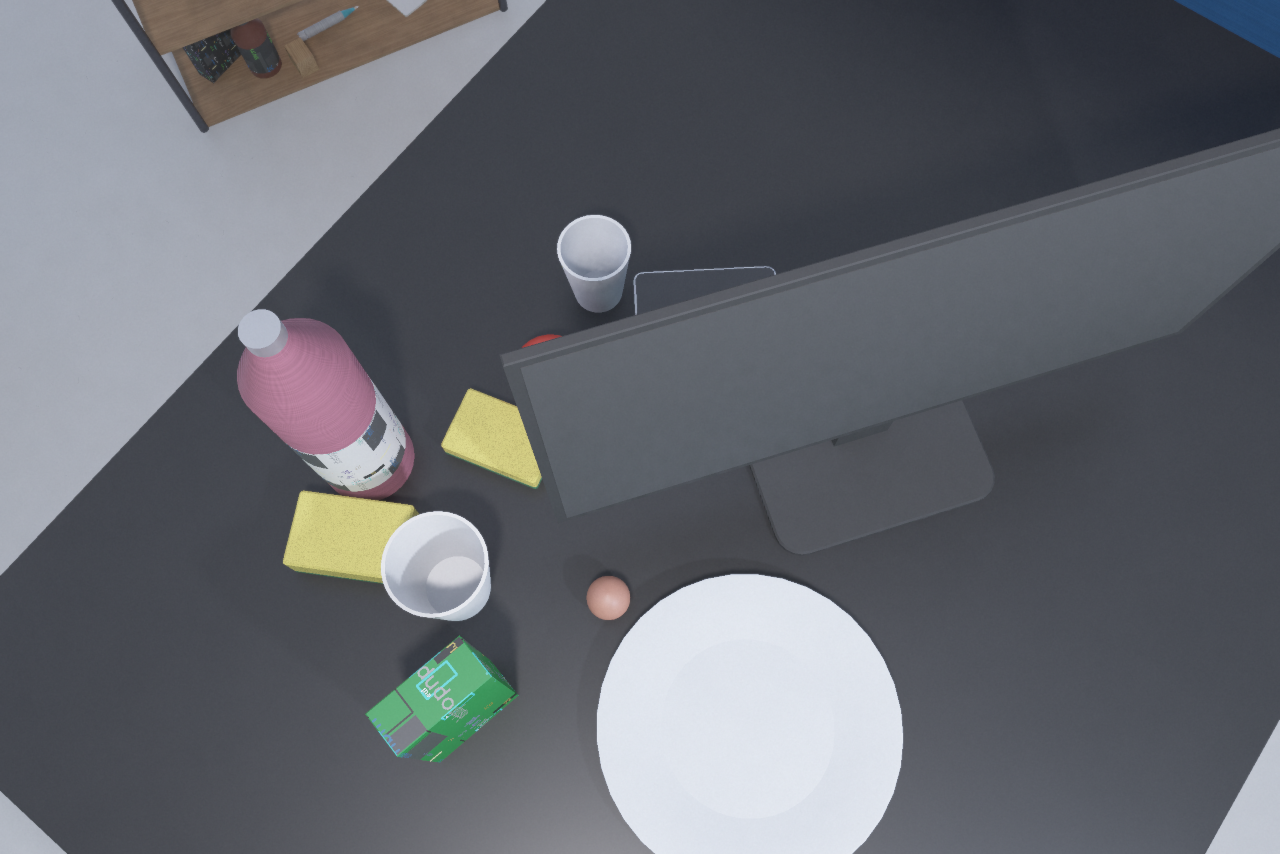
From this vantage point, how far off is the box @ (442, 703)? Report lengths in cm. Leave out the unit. 81
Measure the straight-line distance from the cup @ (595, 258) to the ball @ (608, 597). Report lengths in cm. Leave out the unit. 35
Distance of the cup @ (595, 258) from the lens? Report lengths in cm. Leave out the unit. 109
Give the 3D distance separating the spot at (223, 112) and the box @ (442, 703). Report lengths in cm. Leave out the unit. 159
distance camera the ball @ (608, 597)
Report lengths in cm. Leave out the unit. 97
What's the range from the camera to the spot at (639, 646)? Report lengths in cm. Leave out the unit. 97
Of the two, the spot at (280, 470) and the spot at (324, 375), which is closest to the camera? spot at (324, 375)
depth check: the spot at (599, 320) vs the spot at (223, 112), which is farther spot at (223, 112)
